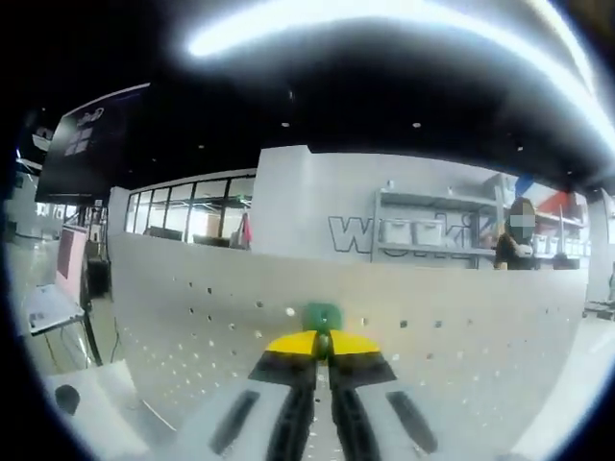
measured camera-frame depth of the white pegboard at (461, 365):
4.0 inches
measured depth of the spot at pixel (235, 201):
143.6 inches
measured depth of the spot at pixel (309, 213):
109.8 inches
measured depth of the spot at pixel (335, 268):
5.1 inches
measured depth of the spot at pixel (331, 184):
109.1 inches
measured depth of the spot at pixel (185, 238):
149.6 inches
